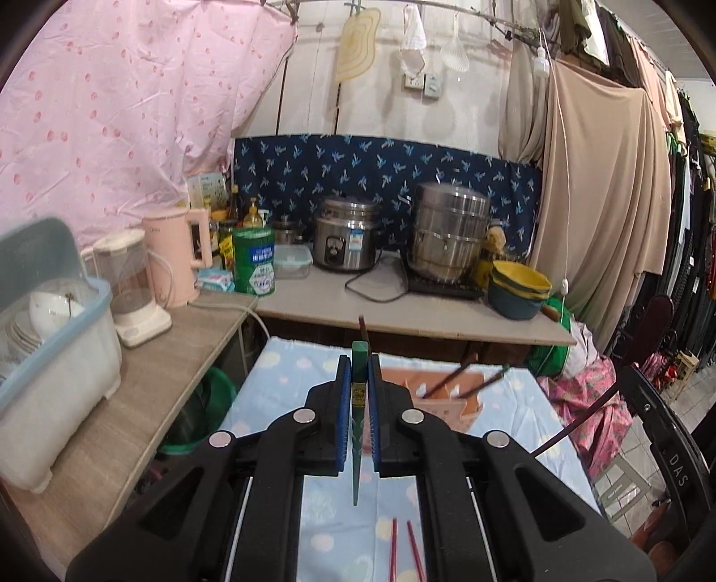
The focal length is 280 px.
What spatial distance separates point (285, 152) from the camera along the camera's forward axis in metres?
1.074

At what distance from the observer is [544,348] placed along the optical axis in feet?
2.888

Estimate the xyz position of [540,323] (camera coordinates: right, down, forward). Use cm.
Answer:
(64.7, 11.8, 82.3)

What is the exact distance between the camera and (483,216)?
812 millimetres

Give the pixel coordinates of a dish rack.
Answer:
[49, 335]

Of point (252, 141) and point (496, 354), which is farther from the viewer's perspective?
point (252, 141)

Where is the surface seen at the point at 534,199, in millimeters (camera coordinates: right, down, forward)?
(806, -414, 1025)

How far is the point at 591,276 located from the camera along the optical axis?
101.0 cm

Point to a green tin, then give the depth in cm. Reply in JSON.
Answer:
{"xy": [253, 261], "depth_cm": 71.1}

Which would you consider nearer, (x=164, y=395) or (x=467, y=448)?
(x=467, y=448)

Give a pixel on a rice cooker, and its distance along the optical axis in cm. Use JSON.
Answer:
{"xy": [344, 242], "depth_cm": 92.9}

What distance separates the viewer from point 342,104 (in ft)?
3.477

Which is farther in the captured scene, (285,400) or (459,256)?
(459,256)

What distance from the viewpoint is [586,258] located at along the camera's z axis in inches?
39.49

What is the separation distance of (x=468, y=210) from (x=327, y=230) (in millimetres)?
477

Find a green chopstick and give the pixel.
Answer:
[357, 430]

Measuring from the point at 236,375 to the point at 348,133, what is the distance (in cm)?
109.9

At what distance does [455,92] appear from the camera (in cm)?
100.5

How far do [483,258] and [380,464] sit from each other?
3.549 feet

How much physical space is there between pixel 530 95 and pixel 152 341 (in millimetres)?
1631

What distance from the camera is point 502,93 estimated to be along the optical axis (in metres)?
0.977

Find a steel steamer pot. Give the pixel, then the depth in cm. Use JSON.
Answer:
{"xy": [449, 237], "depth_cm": 82.4}

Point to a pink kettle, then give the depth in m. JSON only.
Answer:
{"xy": [176, 254], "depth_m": 0.560}
